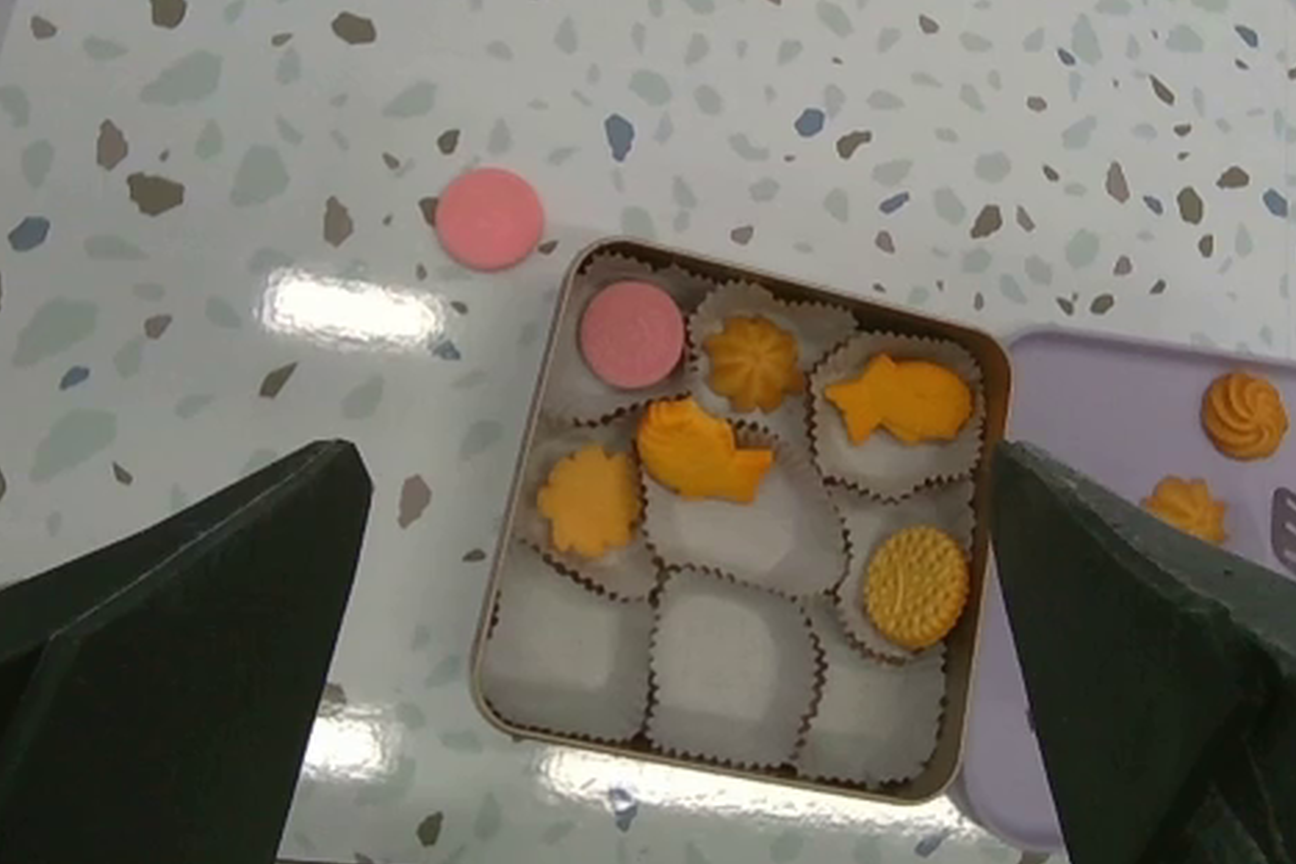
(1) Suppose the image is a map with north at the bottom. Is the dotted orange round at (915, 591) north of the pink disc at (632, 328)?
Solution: yes
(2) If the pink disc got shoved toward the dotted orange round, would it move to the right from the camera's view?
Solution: yes
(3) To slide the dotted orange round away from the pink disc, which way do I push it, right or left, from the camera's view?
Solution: right
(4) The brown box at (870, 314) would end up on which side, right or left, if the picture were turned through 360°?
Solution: right
